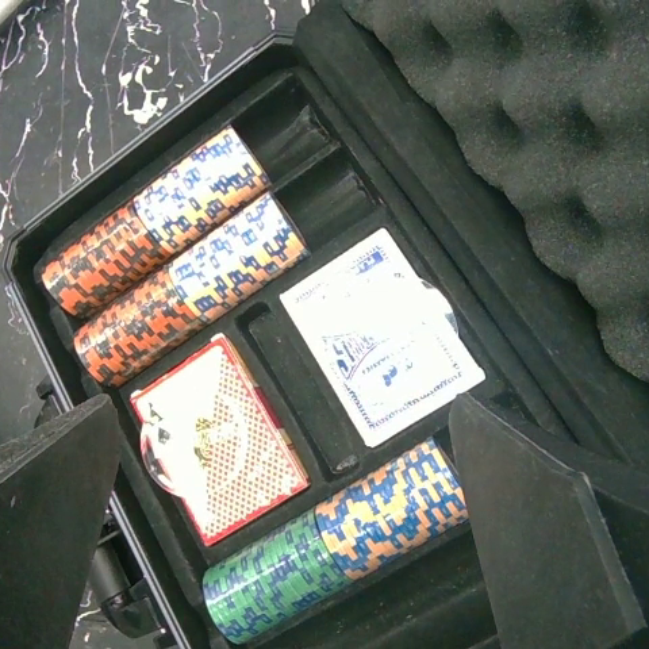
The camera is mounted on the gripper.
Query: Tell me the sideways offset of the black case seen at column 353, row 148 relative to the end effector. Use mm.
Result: Roughly 34 mm to the right.
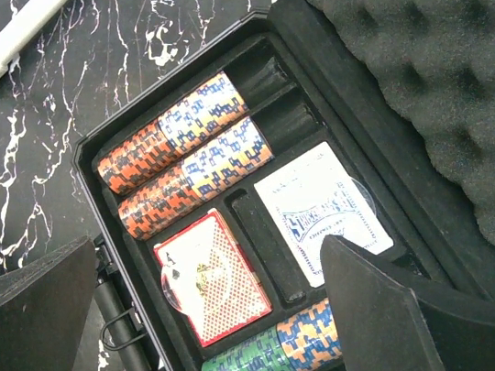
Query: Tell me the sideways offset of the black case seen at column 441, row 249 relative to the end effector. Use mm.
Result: Roughly 142 mm to the right.
